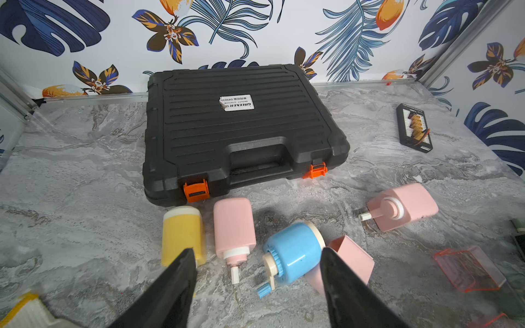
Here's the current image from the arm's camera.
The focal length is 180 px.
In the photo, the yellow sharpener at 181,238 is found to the left of the gripper.
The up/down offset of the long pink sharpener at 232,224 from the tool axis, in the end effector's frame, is 9.9 cm down.
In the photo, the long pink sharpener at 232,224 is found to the left of the gripper.
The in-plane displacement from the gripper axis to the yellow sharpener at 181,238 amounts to 9.3 cm left and 9.7 cm down.
